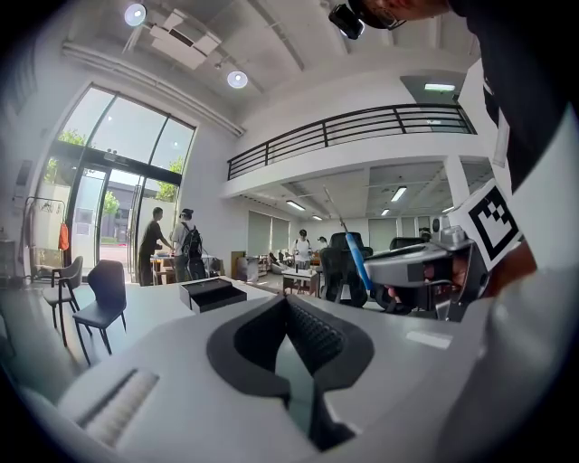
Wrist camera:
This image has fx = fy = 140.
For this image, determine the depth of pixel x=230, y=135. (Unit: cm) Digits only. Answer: 412.8
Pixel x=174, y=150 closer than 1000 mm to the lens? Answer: No
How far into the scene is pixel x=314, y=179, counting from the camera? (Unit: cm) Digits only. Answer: 330.4
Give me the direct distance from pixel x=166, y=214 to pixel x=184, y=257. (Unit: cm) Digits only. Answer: 190.5
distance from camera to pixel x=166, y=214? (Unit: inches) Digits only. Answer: 110.5
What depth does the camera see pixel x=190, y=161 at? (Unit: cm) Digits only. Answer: 307.1
